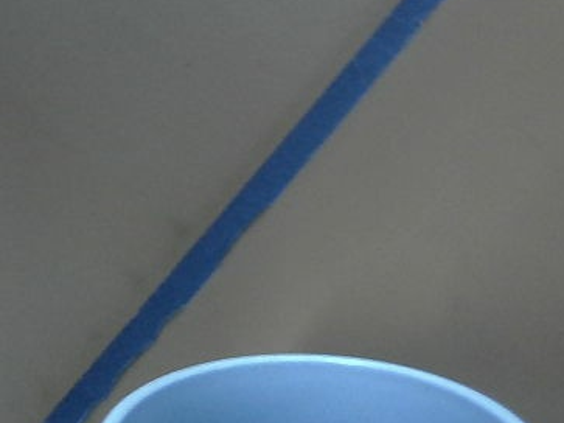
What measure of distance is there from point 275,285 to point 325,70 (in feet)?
0.220

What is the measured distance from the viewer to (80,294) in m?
0.212

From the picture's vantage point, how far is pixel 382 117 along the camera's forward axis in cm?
22.3

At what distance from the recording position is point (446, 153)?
0.738 feet

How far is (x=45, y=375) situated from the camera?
210 millimetres

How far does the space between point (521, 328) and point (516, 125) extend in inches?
2.48

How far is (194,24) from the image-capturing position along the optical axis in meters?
0.218

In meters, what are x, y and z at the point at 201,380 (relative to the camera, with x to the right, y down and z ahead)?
(-0.018, 0.038, 0.162)

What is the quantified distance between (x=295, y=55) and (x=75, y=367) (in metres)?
0.115

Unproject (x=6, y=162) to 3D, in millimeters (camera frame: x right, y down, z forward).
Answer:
(-82, -15, 211)

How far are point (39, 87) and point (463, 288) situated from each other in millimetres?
142

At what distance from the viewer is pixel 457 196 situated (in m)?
0.225

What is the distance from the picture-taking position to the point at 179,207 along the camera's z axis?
0.216 meters

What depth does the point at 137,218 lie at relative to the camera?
8.44 inches

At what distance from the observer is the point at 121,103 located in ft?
0.706

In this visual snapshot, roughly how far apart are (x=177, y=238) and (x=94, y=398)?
5.3 cm

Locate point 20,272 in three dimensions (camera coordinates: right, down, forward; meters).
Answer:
(-0.077, 0.018, 0.210)

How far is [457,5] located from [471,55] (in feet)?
0.053
